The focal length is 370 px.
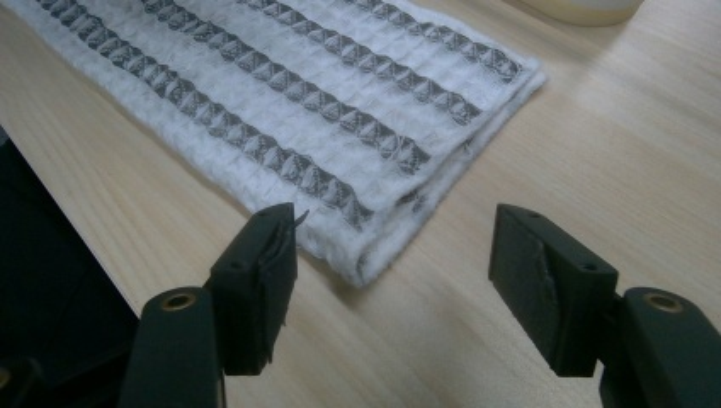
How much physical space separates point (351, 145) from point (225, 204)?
0.183 ft

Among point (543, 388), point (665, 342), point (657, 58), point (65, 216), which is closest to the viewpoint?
point (665, 342)

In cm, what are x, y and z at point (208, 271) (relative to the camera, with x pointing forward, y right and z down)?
(13.4, -5.5, 2.5)

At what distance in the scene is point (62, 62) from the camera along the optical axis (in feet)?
0.604

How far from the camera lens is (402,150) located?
0.149 m

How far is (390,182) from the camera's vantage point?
141mm

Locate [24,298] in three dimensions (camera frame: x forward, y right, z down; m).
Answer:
(0.132, -0.121, 0.034)

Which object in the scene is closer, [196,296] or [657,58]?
[196,296]

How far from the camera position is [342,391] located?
0.378ft

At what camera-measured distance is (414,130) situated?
0.154 metres

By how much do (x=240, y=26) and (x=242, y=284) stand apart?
17.0 centimetres

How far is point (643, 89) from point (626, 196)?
0.211 feet

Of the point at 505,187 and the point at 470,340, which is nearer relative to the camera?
the point at 470,340

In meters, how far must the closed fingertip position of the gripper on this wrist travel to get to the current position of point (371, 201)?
0.025

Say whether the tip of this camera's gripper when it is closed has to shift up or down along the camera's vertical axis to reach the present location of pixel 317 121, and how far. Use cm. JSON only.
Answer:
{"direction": "up", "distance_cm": 4.2}

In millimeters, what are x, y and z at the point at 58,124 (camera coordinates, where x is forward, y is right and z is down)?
(166, -136, -36)

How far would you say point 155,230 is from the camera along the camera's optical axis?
14.2 cm

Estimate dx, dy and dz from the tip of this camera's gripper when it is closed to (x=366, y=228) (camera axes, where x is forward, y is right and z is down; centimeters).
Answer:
(1.8, -0.7, 0.2)

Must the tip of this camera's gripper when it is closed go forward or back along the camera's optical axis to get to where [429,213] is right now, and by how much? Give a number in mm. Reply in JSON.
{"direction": "forward", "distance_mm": 30}

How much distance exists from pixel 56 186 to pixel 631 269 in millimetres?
227

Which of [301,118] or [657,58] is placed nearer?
[301,118]

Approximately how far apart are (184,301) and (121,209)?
10.5 cm

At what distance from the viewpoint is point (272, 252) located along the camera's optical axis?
0.076 m

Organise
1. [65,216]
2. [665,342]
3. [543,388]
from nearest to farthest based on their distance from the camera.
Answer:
[665,342]
[543,388]
[65,216]

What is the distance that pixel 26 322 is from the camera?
128mm

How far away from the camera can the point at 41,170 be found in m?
0.155

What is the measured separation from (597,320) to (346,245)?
3.07 inches
